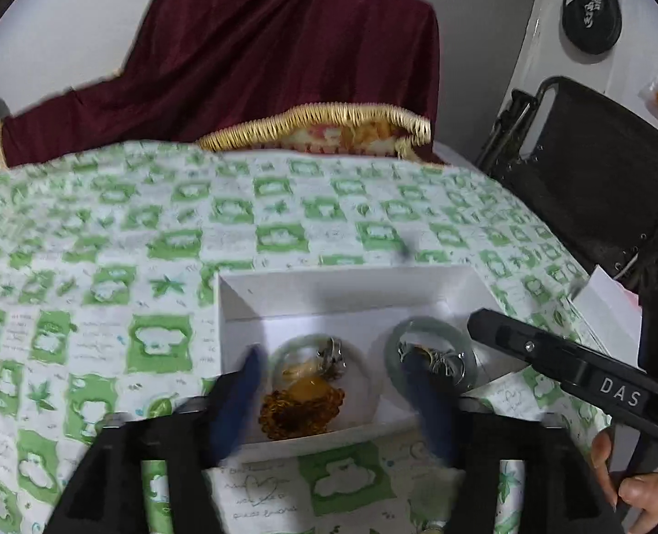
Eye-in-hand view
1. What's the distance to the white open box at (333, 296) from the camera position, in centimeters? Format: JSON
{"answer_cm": 19}
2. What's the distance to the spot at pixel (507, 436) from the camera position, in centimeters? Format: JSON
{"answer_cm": 6}
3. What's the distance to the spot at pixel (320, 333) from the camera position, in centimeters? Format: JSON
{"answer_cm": 18}
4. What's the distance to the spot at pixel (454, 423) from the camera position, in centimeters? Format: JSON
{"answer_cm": 7}
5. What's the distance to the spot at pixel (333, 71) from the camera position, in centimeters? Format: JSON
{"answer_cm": 32}
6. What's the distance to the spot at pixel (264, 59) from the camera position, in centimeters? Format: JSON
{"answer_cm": 29}
